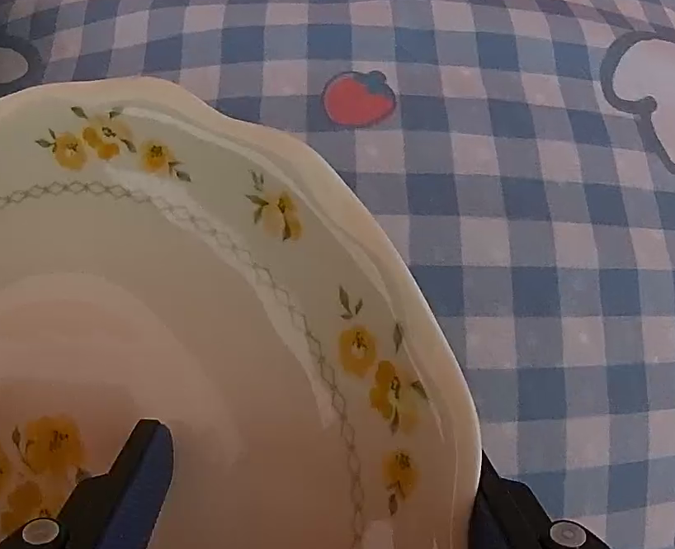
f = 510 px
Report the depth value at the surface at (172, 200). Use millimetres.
I'd estimate 119 millimetres.
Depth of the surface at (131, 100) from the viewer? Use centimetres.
11 centimetres from the camera.
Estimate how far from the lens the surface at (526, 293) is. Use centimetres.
13 centimetres.
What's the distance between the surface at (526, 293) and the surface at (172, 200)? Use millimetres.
97 millimetres
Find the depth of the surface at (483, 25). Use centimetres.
Roughly 16 centimetres from the viewpoint.
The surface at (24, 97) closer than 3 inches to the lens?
no
